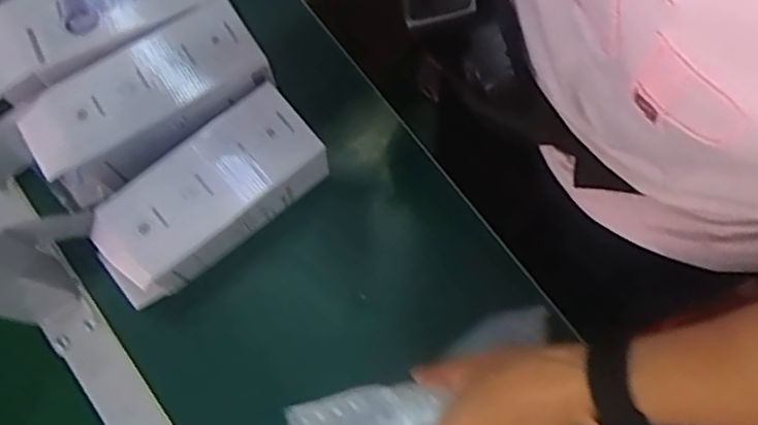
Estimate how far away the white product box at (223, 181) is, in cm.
52.8
